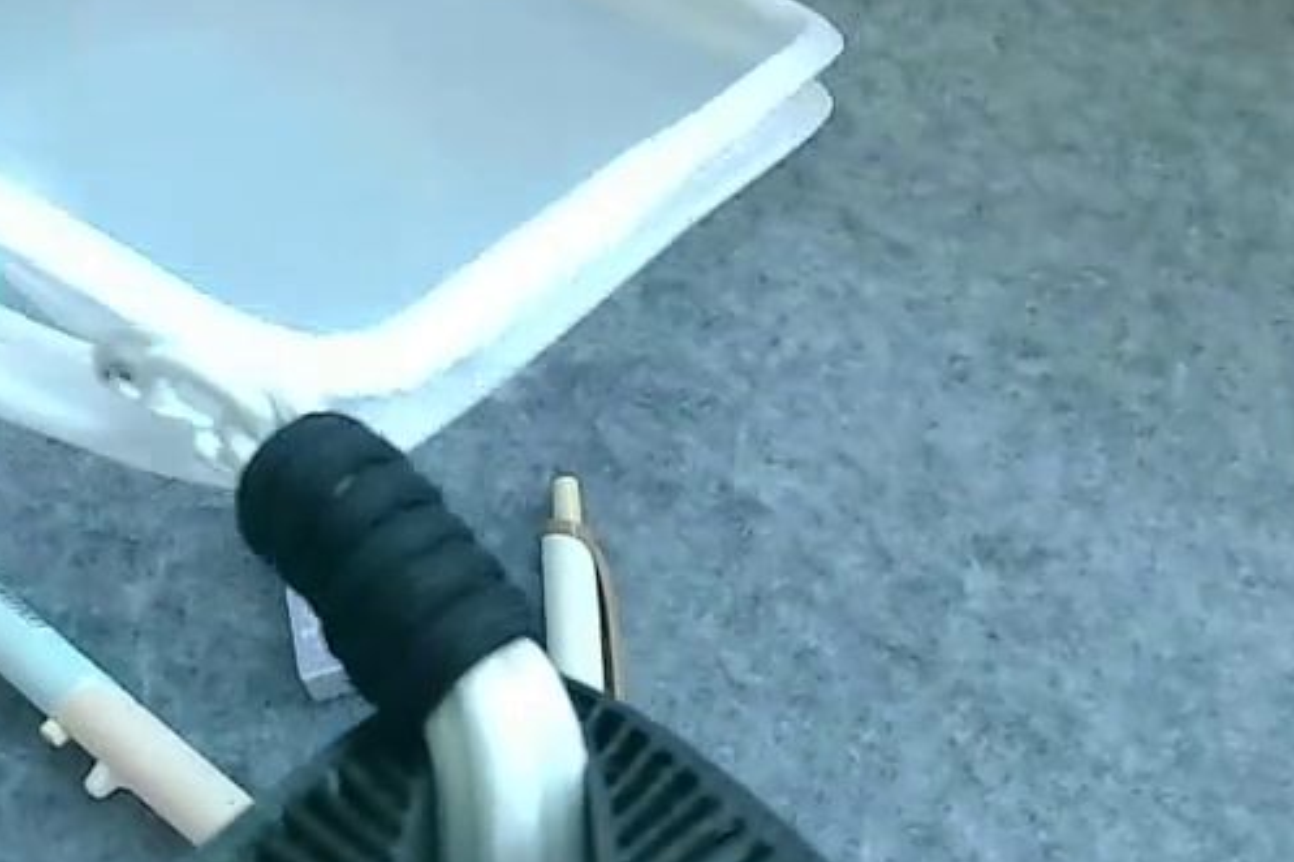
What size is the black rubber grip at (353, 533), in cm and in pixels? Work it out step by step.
True size ≈ 2.9 cm
Edge pixels: (274, 436), (465, 671)
Size in pixels = √((465 − 274)² + (671 − 436)²) = 303 px
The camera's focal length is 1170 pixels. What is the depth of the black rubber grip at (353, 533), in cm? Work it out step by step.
Distance from the camera = focal length × true size ÷ size in pixels = 1170 × 2.9 ÷ 303 = 11.2 cm
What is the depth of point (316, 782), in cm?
10.5
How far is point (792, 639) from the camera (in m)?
0.238
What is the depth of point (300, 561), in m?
0.112
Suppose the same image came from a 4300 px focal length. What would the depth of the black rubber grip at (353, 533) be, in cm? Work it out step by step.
Distance from the camera = focal length × true size ÷ size in pixels = 4300 × 2.9 ÷ 303 = 41.2 cm
